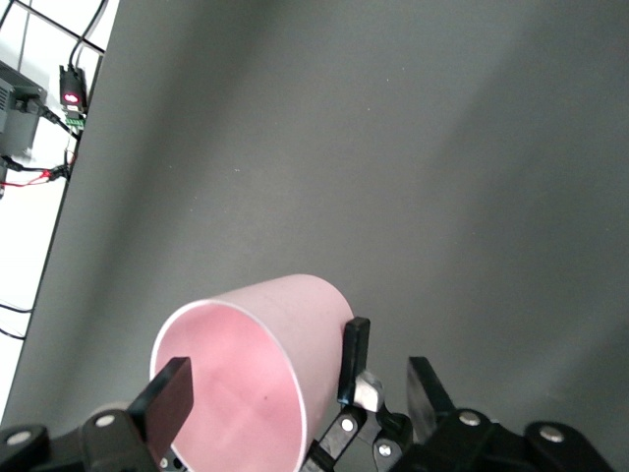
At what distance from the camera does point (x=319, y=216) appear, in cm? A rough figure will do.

Around 56 cm.

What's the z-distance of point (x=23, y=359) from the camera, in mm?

Around 774 mm.

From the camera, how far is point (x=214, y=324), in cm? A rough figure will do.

Around 19 cm.

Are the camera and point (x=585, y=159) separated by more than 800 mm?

No.

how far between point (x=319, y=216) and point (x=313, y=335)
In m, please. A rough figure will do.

Around 0.41 m.

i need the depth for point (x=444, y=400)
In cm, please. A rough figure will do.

Around 12 cm.

